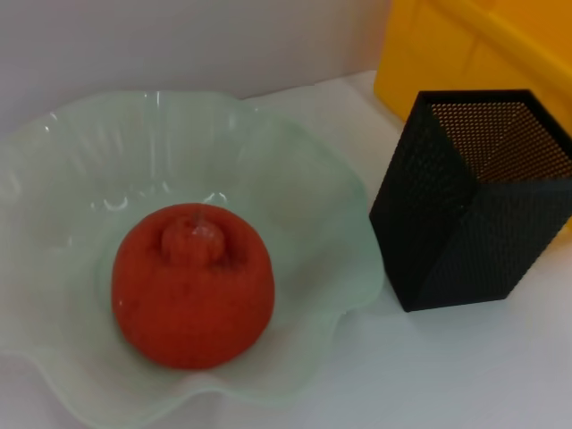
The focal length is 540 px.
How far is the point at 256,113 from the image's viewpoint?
1.146 ft

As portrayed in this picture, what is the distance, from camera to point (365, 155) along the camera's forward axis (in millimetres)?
423

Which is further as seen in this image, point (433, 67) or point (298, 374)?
point (433, 67)

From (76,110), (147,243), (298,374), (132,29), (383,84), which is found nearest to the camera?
(298,374)

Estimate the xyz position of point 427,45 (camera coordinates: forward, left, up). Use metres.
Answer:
(0.401, -0.108, 0.126)

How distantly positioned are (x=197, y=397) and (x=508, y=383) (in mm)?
172

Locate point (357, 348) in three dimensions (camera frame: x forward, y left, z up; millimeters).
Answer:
(306, -43, -73)

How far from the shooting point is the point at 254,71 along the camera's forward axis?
0.437 metres

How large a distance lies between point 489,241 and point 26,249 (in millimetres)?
240

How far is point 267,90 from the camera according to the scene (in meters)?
0.459

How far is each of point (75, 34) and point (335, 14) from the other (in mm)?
203

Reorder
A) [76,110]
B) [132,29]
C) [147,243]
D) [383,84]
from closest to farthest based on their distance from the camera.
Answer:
[147,243], [76,110], [132,29], [383,84]

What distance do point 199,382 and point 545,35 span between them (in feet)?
1.316

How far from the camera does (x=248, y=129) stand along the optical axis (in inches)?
13.68

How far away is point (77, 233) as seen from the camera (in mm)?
318

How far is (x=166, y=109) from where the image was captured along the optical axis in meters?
0.339

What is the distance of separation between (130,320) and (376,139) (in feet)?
0.844

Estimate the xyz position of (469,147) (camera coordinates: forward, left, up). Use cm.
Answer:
(33.2, -11.5, 4.2)

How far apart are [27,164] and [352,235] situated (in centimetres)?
18.1

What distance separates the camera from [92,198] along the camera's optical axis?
1.078 ft

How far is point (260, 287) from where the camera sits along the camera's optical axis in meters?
0.271

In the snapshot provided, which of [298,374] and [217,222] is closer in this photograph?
[298,374]

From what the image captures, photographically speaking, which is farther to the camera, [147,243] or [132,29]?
[132,29]
